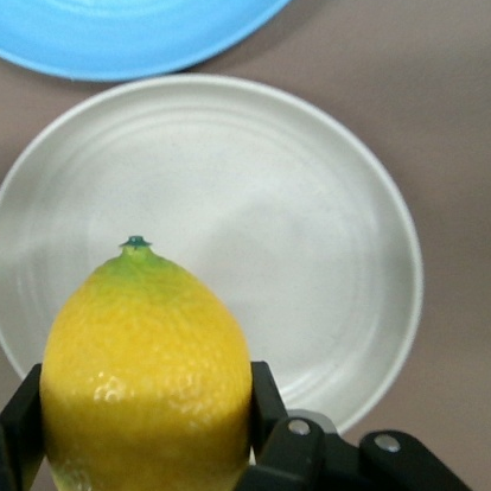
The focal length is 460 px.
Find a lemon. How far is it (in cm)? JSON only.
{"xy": [146, 384], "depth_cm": 11.3}
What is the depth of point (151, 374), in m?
0.11
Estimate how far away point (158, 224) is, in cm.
23.4
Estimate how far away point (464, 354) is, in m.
0.25
